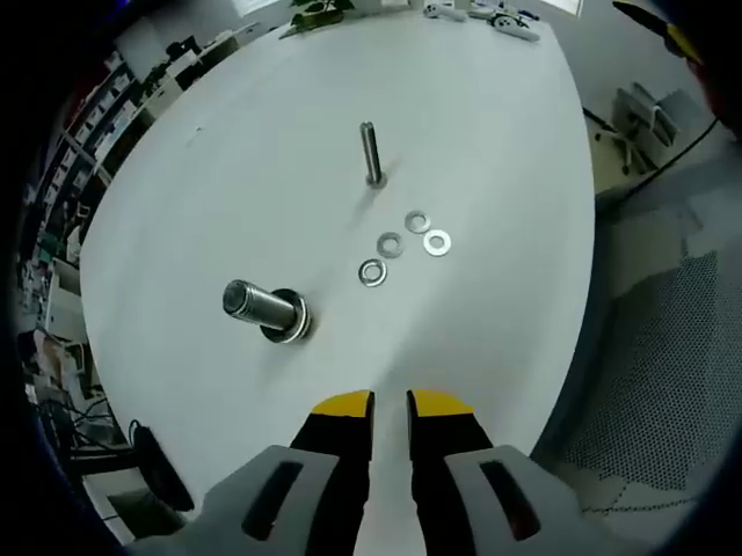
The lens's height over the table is 16 centimeters.
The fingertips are 3 centimeters off the table.
